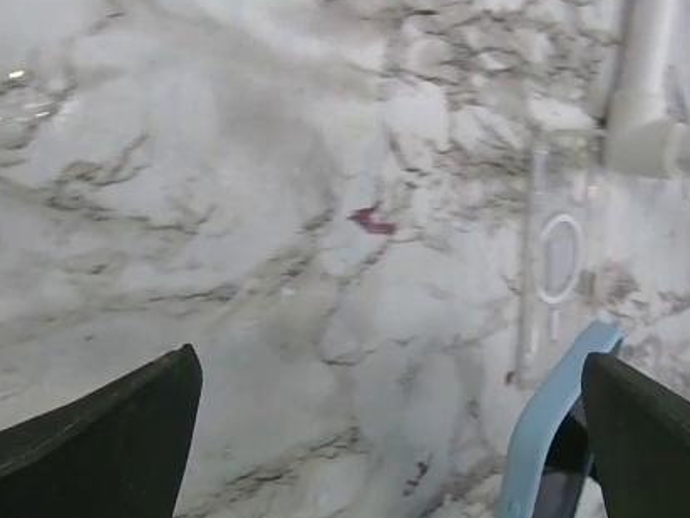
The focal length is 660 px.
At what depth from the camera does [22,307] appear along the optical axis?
7.63 inches

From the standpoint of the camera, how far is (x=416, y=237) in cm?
29.9

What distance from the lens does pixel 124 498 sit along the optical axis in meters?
0.114

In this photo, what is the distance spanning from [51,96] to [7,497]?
0.136m

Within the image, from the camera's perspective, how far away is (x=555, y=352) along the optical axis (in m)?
0.399

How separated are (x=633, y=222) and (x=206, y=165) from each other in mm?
337

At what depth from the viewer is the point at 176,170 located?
0.219m

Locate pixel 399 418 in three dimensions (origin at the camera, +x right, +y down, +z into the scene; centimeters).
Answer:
(2.6, 7.5, 30.7)

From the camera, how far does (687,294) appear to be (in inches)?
21.40

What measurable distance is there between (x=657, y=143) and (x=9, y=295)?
1.097 ft

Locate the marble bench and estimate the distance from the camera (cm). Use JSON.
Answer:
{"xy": [129, 124], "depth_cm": 20.7}

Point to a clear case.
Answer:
(556, 267)

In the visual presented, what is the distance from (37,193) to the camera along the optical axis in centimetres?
19.3

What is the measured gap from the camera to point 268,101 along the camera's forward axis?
0.238 meters

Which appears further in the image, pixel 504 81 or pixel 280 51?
pixel 504 81

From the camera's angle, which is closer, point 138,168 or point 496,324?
point 138,168

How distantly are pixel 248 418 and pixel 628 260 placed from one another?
32.1 cm

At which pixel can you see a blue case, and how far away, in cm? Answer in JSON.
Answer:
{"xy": [535, 476], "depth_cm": 19.0}

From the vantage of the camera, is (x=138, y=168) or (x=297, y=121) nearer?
(x=138, y=168)

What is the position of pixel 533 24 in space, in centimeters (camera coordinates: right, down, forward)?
(9.8, -12.2, 33.8)
